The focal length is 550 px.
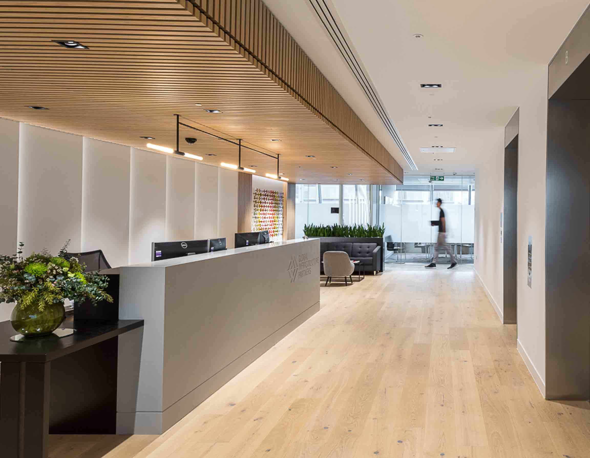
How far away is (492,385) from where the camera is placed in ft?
15.1

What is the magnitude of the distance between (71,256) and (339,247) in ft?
31.9

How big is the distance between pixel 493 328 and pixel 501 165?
2.43 m

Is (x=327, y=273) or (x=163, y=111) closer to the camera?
(x=163, y=111)

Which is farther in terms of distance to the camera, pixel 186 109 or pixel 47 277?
pixel 186 109

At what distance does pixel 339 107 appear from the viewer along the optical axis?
235 inches

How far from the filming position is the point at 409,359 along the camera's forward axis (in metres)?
5.45

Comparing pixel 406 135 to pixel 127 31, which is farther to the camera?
pixel 406 135

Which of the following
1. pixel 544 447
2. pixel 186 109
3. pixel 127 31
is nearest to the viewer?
pixel 127 31

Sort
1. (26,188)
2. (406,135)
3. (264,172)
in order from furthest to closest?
1. (264,172)
2. (406,135)
3. (26,188)

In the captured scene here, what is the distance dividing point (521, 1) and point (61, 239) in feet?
17.9

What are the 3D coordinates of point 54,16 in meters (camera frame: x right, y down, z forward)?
(-1.15, -1.02, 2.61)

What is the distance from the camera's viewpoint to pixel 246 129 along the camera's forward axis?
5.95m

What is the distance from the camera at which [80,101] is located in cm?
455

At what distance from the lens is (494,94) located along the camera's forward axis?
18.2 feet

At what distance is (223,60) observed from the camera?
10.9 feet

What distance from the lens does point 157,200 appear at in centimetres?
853

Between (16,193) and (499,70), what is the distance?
16.1 feet

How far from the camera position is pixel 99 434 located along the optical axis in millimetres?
3520

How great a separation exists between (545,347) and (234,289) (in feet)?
8.47

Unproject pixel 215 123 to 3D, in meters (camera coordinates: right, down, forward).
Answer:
(-0.81, -1.08, 5.61)

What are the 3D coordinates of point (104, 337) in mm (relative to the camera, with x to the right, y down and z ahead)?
(-1100, 627, 3160)

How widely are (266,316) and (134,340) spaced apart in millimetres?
2274
